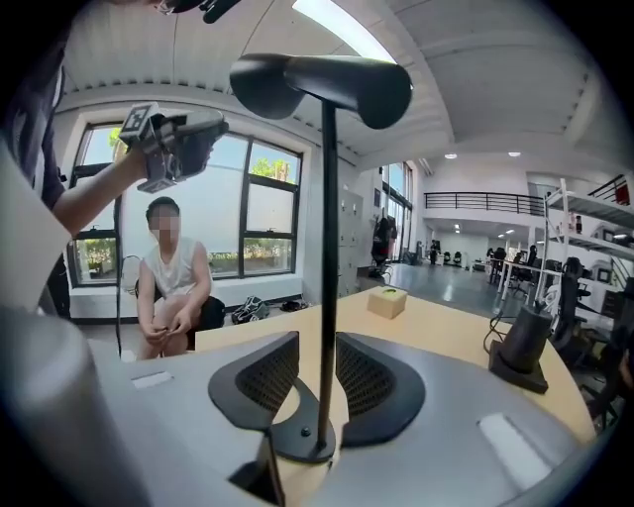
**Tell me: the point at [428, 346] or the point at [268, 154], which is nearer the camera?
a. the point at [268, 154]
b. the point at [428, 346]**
b.

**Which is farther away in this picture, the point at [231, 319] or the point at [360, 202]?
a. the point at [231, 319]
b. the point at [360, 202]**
b.

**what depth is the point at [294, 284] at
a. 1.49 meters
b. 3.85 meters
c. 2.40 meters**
c.

